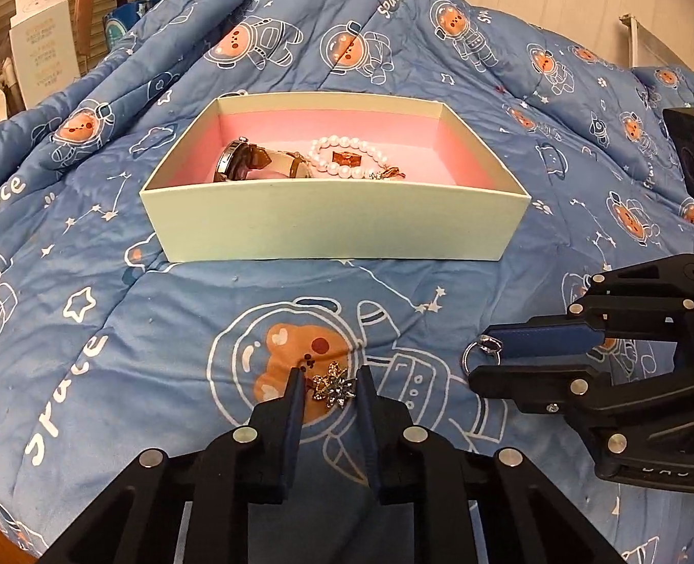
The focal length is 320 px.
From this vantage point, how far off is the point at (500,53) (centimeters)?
Roughly 36.4 cm.
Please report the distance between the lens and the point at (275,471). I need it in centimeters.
Roughly 6.4 cm.
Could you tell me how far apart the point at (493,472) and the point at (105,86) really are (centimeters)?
Roughly 41.5 cm.
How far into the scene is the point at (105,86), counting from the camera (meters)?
Roughly 0.207 m.
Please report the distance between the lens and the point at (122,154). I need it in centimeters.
Roughly 22.4 cm.
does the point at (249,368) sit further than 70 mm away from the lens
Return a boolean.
True
